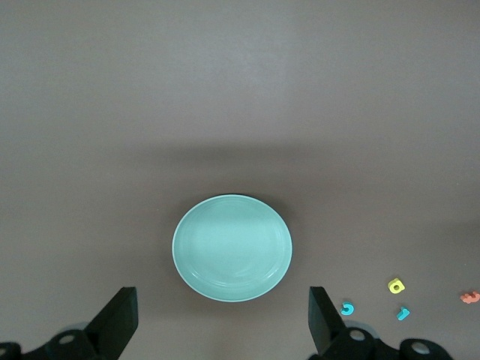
How far forward of the tool tip is the green plate at (x=232, y=244), along the tool axis? Tell me briefly.
The axial distance from the jaws to the green plate at (x=232, y=244) is 33.2 cm.
